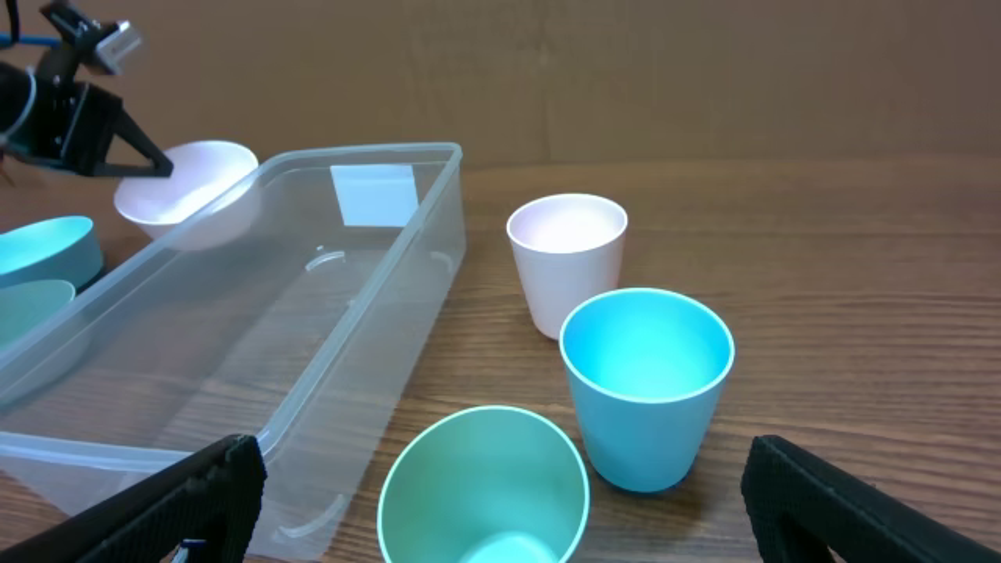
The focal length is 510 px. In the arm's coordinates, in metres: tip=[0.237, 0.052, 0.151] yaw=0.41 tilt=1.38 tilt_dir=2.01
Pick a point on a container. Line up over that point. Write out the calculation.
Container: at (255, 335)
Where the gripper would land: below the picture
Gap right in the picture ≈ -0.221 m
Gap up in the picture ≈ 0.250 m
Picture right, in the arm's axes = (cos(yaw), sin(yaw)) = (cos(0.41), sin(0.41)) = (0.917, 0.399)
Picture up, in the arm's axes = (-sin(yaw), cos(yaw)) = (-0.399, 0.917)
Move = gap right · picture right + gap up · picture up = -0.221 · (0.917, 0.399) + 0.250 · (-0.399, 0.917) = (-0.302, 0.141) m
Target = tip + move = (0.237, 0.052) + (-0.302, 0.141) = (-0.065, 0.193) m
Length of the move = √((-0.302)² + 0.141²) = 0.333 m
Lined up before moving (within 0.02 m)? 0.333 ≥ 0.02, so no
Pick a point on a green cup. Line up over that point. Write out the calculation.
Green cup: at (485, 501)
Where the gripper would land: below the picture
Gap right in the picture ≈ -0.021 m
Gap up in the picture ≈ 0.071 m
Picture right, in the arm's axes = (cos(yaw), sin(yaw)) = (cos(0.41), sin(0.41)) = (0.917, 0.399)
Picture up, in the arm's axes = (-sin(yaw), cos(yaw)) = (-0.399, 0.917)
Move = gap right · picture right + gap up · picture up = -0.021 · (0.917, 0.399) + 0.071 · (-0.399, 0.917) = (-0.048, 0.057) m
Target = tip + move = (0.237, 0.052) + (-0.048, 0.057) = (0.189, 0.109) m
Length of the move = √((-0.048)² + 0.057²) = 0.075 m
Lined up before moving (within 0.02 m)? 0.075 ≥ 0.02, so no
